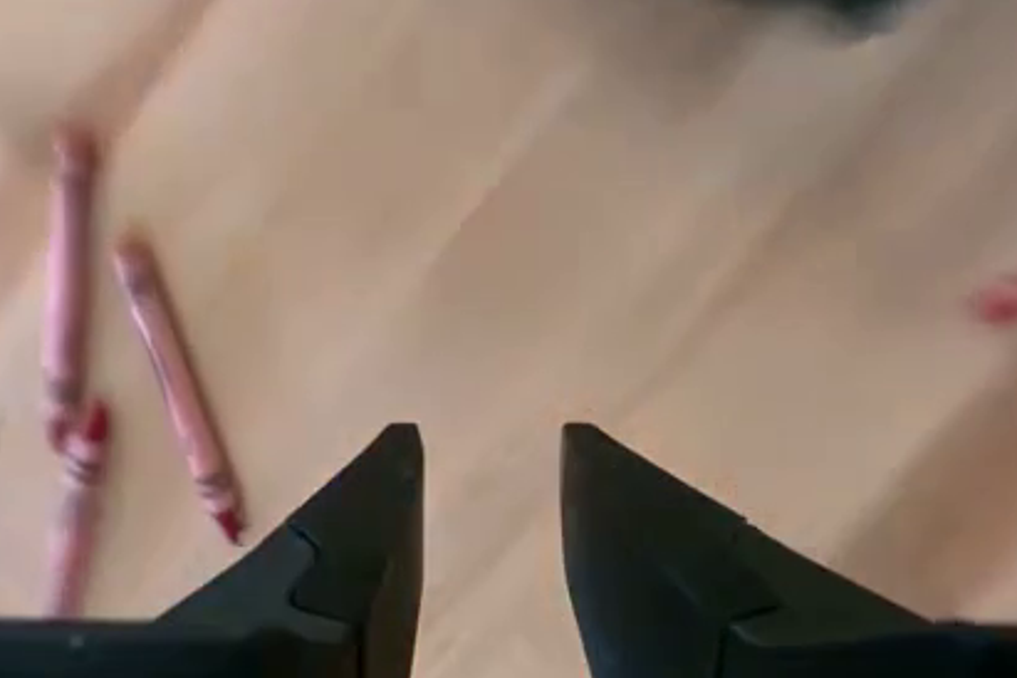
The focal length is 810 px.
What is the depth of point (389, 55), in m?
0.210
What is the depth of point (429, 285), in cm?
22.0
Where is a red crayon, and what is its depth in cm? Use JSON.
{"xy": [132, 256], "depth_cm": 22.5}
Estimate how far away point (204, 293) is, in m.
0.226
